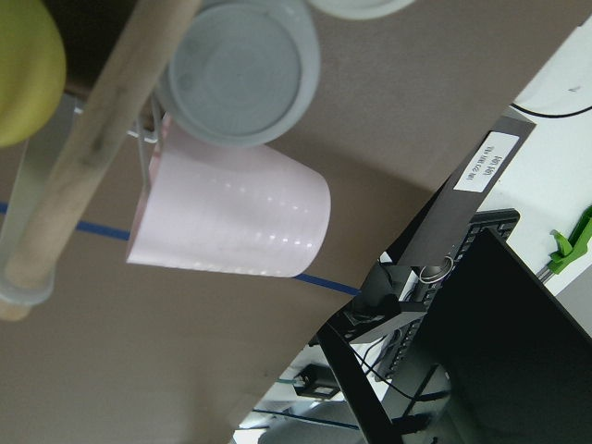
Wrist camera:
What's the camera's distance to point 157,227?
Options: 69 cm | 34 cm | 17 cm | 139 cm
17 cm
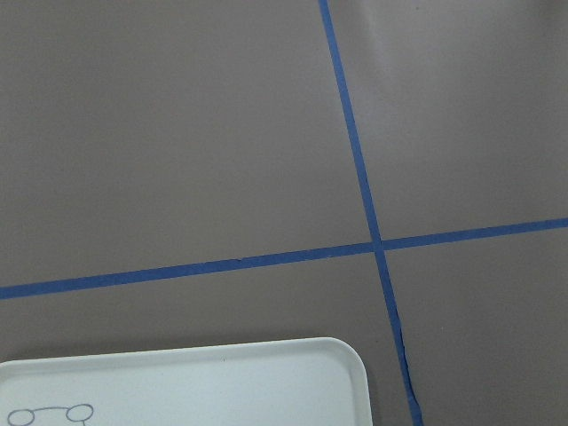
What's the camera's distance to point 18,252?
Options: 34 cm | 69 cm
34 cm
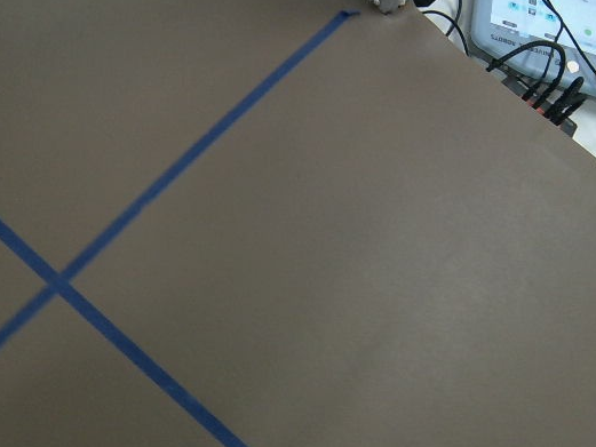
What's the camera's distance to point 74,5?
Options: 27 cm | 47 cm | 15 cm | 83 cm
47 cm
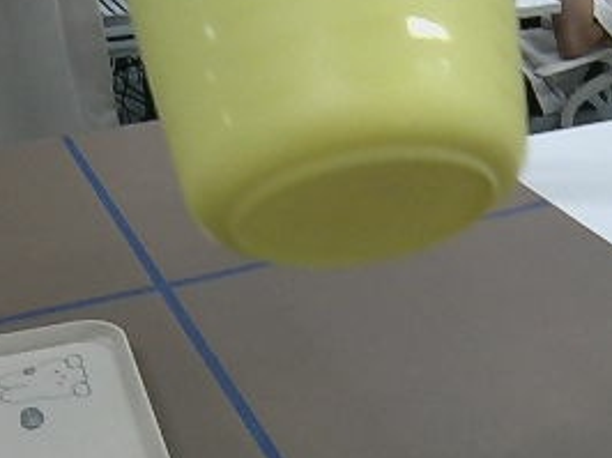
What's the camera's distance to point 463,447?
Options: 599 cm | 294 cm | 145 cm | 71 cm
71 cm
